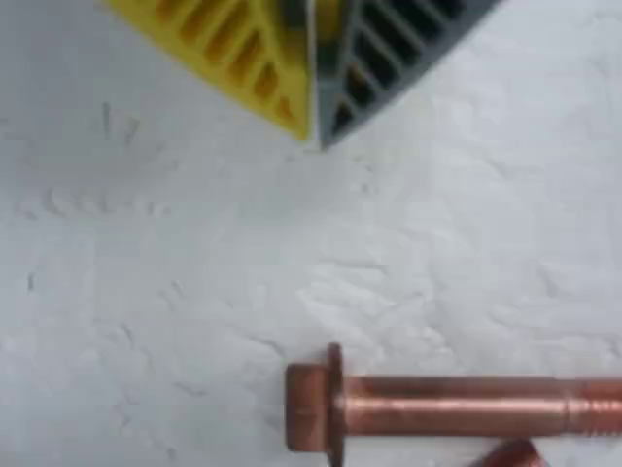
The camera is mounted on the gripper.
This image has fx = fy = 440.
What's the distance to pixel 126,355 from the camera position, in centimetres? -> I'd say 14.8 cm.
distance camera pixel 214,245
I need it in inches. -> Maybe 5.9 in.
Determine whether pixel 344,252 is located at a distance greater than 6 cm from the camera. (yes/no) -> Yes
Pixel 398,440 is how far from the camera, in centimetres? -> 14.0 cm, roughly.
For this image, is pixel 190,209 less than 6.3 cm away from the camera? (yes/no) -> No
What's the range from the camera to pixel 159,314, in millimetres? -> That's 149 mm.
